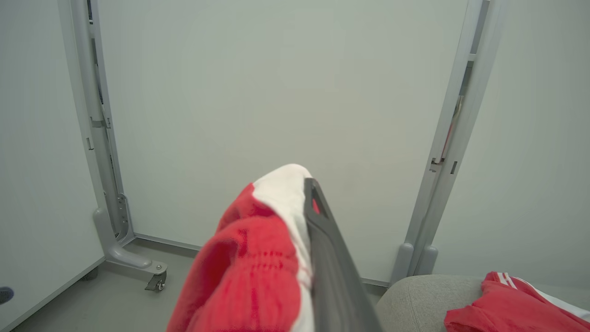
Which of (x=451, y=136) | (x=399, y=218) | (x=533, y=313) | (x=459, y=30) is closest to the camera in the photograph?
(x=533, y=313)

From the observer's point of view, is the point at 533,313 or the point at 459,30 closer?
the point at 533,313

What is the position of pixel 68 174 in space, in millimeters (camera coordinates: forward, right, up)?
(612, -644, 22)

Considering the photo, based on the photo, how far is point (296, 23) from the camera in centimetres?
54.9

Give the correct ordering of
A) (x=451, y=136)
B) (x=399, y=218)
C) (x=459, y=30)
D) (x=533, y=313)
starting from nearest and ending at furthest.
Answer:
(x=533, y=313) → (x=459, y=30) → (x=451, y=136) → (x=399, y=218)

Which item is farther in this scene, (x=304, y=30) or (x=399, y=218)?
(x=399, y=218)

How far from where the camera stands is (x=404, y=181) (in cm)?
63.7

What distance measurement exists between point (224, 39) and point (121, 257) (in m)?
0.773

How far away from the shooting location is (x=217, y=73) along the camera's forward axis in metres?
0.627

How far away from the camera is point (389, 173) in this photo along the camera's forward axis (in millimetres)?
638

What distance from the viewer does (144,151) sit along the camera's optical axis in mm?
766

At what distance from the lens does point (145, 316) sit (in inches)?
26.22

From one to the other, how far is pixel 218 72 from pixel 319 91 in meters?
0.287

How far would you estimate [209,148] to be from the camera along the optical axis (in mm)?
716

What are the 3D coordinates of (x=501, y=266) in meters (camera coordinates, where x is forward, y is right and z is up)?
(0.663, 0.632, -0.259)

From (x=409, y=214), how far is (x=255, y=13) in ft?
2.254

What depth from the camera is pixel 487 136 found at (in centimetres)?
55.9

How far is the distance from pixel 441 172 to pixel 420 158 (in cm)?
7.4

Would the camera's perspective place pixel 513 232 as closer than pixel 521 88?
No

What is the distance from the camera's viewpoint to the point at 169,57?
0.634m

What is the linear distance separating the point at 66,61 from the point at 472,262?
1.296m

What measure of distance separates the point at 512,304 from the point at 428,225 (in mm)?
422

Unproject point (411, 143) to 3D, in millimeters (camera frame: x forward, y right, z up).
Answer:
(601, 313, 105)
